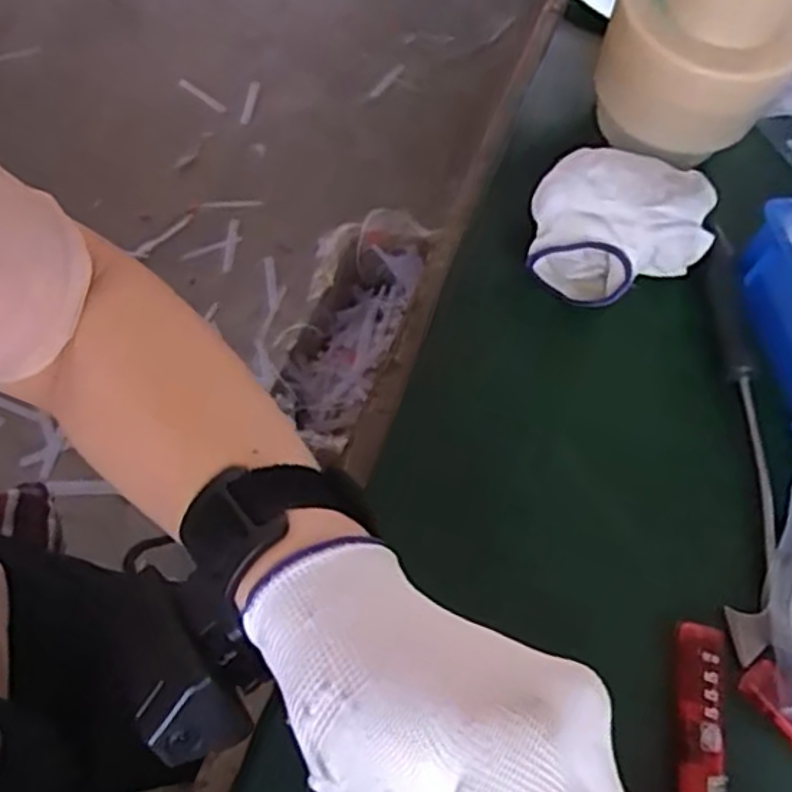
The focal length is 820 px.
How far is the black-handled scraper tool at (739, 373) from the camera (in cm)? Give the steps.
Opposite edges: (720, 228), (748, 667)
Actual span parallel to the image plane ~ 23.9 cm
Apparent span = sqrt((748 - 720)**2 + (667 - 228)**2) = 440 px
Distance from the camera = focal length * actual span / apparent span = 820 * 23.9 / 440 = 44.5 cm
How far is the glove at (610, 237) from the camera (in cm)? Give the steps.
Opposite edges: (530, 202), (717, 202)
Actual span parallel to the image plane ~ 10.9 cm
Apparent span = 717 - 530 = 187 px
Distance from the camera = focal length * actual span / apparent span = 820 * 10.9 / 187 = 47.8 cm
